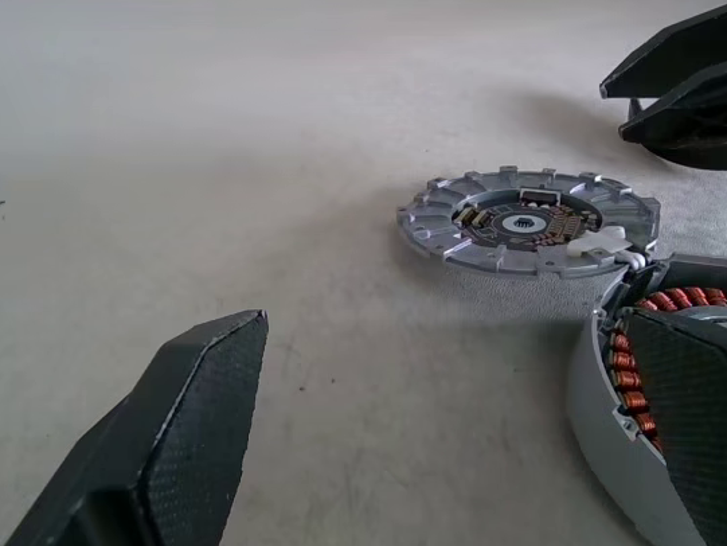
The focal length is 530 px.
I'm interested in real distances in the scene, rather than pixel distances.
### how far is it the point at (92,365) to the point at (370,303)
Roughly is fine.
3 inches

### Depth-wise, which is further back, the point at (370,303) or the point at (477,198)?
The point at (477,198)

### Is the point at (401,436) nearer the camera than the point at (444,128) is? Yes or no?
Yes

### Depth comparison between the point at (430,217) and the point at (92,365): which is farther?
The point at (430,217)

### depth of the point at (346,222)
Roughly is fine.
8 inches

